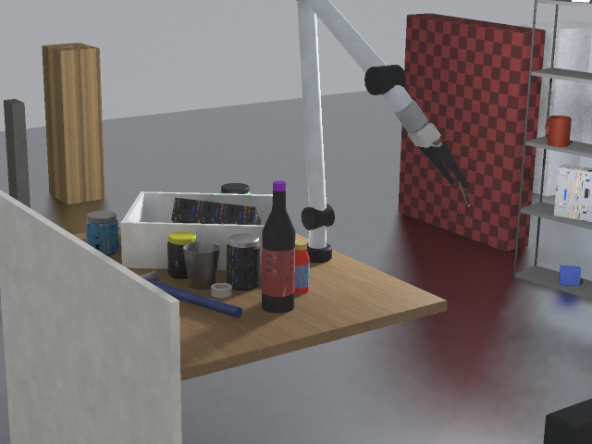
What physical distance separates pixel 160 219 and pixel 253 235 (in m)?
0.481

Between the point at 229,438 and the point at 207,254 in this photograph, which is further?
the point at 229,438

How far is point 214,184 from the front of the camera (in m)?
5.970

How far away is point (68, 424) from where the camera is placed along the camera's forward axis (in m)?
2.718

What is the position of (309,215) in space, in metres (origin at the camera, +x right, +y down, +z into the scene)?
(0.035, -0.016, 2.843)

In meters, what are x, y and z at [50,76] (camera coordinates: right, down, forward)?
(-1.223, -0.725, 5.460)

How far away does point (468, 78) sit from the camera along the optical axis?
194.67 inches

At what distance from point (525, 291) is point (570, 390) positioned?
36.15 inches

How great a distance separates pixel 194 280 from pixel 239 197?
45.0 centimetres

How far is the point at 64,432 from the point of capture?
2.754 m

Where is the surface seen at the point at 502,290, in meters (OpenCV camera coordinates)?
(0.838, 0.279, 4.446)

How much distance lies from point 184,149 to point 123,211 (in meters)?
1.380

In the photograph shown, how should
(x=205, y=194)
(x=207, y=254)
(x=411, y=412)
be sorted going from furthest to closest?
(x=411, y=412)
(x=205, y=194)
(x=207, y=254)

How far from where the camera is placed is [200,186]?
592.9cm

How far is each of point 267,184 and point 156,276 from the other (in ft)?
10.870

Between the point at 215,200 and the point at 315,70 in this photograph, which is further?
the point at 215,200

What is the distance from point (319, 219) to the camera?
2.835m

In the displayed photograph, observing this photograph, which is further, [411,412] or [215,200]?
[411,412]

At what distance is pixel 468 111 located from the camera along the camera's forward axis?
497.8 cm

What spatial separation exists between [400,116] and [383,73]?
0.103 metres

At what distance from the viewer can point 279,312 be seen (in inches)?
99.31

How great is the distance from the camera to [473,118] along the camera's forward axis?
195.29 inches

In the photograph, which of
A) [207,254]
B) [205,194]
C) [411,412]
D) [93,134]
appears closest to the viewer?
[207,254]
